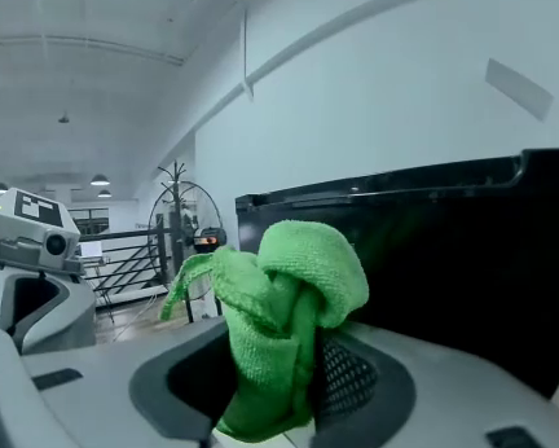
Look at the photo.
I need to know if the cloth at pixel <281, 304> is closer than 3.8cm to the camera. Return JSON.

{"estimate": false}

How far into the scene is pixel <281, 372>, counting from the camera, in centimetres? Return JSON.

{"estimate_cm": 7.6}

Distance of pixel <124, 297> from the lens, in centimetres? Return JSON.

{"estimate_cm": 236.6}

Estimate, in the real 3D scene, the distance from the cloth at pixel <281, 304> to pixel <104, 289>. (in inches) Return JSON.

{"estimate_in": 137.6}

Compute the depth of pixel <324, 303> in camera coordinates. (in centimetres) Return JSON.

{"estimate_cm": 8.1}

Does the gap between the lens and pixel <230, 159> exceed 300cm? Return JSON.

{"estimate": false}

